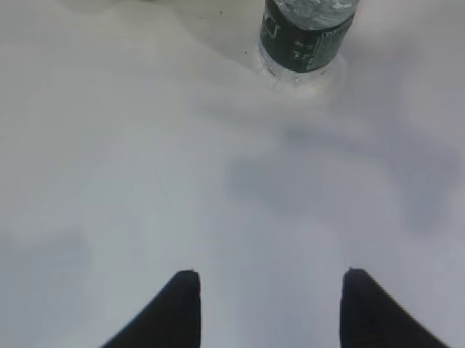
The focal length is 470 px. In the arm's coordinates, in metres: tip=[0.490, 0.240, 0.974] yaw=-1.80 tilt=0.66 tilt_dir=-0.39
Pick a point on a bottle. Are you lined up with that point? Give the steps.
Bottle: pixel (312, 2)
Spot straight below the gripper: (230, 310)
Offset right in the image ≈ 0.039 m
Offset up in the image ≈ 0.173 m
Image right, in the arm's axes = (cos(yaw), sin(yaw)) = (cos(-1.80), sin(-1.80)) = (-0.227, -0.974)
Image up, in the arm's axes = (-sin(yaw), cos(yaw)) = (0.974, -0.227)
Move = offset right × image right + offset up × image up = 0.039 × (-0.227, -0.974) + 0.173 × (0.974, -0.227) = (0.160, -0.077) m
Target = tip + move = (0.490, 0.240) + (0.160, -0.077) = (0.650, 0.163) m
Distance to move = √(0.160² + (-0.077)²) = 0.178 m
Lined up (within 0.02 m)? 0.178 ≥ 0.02, so no
